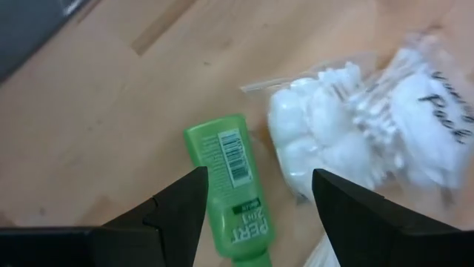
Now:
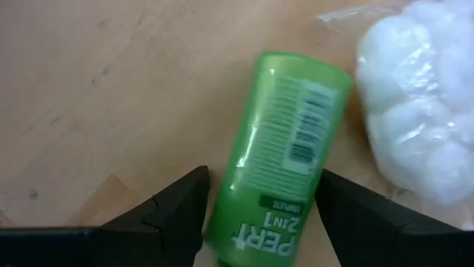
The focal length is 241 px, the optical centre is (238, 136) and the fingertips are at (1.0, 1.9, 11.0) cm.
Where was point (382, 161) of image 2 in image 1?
[286, 178]
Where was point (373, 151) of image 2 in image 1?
[282, 171]
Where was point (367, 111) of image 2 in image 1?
[276, 146]
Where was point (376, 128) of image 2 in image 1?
[281, 157]
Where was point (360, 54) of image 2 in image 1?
[268, 111]
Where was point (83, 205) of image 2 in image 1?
[81, 215]
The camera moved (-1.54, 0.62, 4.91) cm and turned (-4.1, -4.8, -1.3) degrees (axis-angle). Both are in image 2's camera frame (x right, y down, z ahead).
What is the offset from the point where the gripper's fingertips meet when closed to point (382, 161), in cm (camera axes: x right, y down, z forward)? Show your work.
In image 1: (286, 178)
Lens distortion: small
With the camera's turn undone = (286, 178) rotated by (4.1, 4.8, 1.3) degrees = (306, 162)
Disparity in x = 306 − 382 = -76 px
Pixels from centre = 306 − 238 = 68 px
Depth = (focal length × move right − pixels from centre × move ahead) / disparity = (241 × (-1.54) − 68 × 4.91) / (-76) = (-371.14 − 333.88) / (-76) = -705.02 / (-76) = 9.3 cm
Right of the camera = (x − centre x) × depth / focal length = (382 − 238) × 9.3 / 241 = 5.6 cm
Down from the camera = (y − centre y) × depth / focal length = (161 − 136) × 9.3 / 241 = 1.0 cm
Offset = (right, down, depth) − fingertips = (5.6, 1.0, 9.3) − (1.0, 1.9, 11.0) = (4.6, -0.9, -1.7) cm
Would closing now pinch that exact spot? maybe
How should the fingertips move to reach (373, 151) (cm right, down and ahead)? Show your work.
In image 1: (282, 171)
Lens distortion: small
With the camera's turn undone = (282, 171) rotated by (4.1, 4.8, 1.3) degrees = (302, 155)
Disparity in x = 302 − 373 = -71 px
Pixels from centre = 302 − 238 = 64 px
Depth = (focal length × move right − pixels from centre × move ahead) / disparity = (241 × (-1.54) − 64 × 4.91) / (-71) = (-371.14 − 314.24) / (-71) = -685.38 / (-71) = 9.7 cm
Right of the camera = (x − centre x) × depth / focal length = (373 − 238) × 9.7 / 241 = 5.4 cm
Down from the camera = (y − centre y) × depth / focal length = (151 − 136) × 9.7 / 241 = 0.6 cm
Offset = (right, down, depth) − fingertips = (5.4, 0.6, 9.7) − (1.0, 1.9, 11.0) = (4.4, -1.3, -1.3) cm
Would closing now pinch that exact spot? maybe
